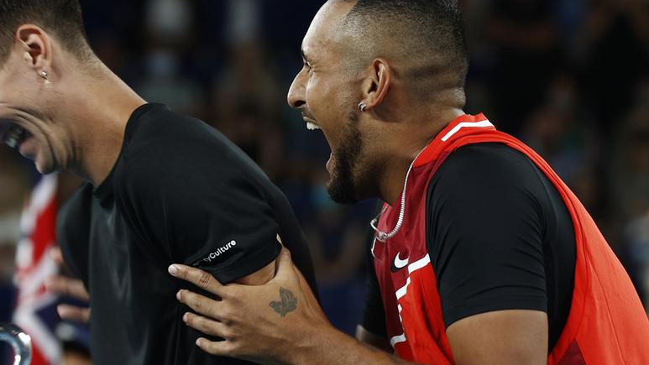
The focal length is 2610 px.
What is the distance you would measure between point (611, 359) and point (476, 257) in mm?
468

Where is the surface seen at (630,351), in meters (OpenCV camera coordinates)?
(0.59, 0.33, 5.03)

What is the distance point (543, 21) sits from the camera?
20.9 metres

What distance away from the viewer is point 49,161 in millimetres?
5403

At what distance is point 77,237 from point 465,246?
5.65 ft

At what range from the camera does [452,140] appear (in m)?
5.01

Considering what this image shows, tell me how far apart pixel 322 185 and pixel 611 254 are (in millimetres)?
12322

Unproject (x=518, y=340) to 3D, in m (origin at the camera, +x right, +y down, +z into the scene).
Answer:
(0.33, 0.27, 4.50)

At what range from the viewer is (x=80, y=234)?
20.1ft

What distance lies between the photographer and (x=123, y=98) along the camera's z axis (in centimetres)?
543

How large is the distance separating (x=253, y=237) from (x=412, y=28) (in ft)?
2.09

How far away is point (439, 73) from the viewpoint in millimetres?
5252

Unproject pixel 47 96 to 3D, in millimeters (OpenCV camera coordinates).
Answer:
(-565, -175, 5307)

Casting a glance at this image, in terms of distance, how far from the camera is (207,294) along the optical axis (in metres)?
4.96

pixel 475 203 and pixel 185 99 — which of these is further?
pixel 185 99

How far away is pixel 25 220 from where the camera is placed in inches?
387

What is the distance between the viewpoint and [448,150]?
4.95m

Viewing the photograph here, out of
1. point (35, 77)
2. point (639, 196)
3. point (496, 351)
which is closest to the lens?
point (496, 351)

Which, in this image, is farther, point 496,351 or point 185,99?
point 185,99

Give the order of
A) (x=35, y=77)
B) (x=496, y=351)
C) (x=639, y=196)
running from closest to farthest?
(x=496, y=351)
(x=35, y=77)
(x=639, y=196)

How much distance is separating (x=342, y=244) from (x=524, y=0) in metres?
4.76

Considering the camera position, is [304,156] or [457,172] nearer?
[457,172]

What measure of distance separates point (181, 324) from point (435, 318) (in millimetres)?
541
